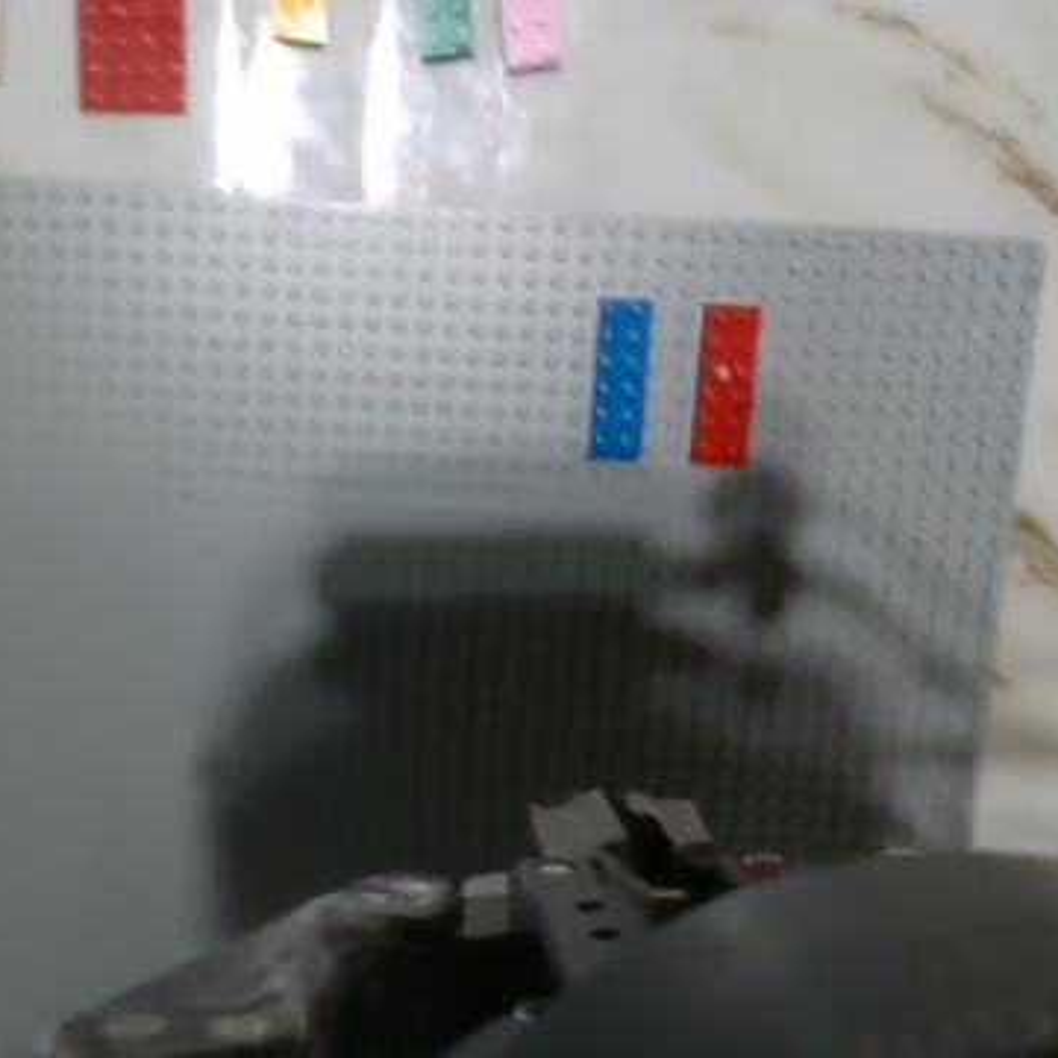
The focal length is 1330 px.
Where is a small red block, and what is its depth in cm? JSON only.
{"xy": [136, 74], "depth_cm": 39.3}
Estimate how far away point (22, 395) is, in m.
0.41
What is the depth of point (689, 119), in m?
0.40
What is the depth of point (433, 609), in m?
0.42
